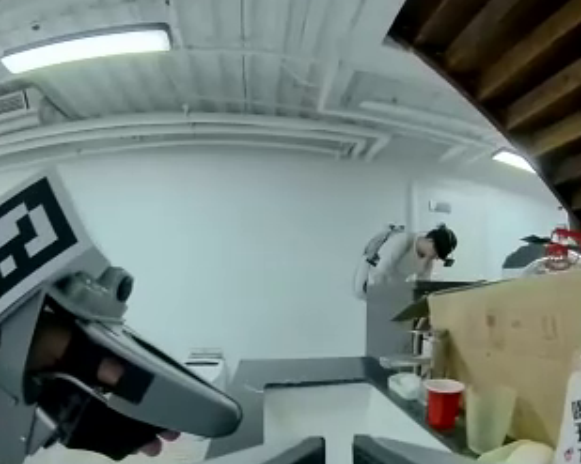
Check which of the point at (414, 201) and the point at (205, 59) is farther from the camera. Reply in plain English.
The point at (414, 201) is the farther one.
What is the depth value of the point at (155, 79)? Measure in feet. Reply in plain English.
Around 7.7 ft.
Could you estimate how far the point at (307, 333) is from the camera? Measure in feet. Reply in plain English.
8.3 ft or so.
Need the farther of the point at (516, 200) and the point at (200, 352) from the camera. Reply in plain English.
I'd go with the point at (516, 200).
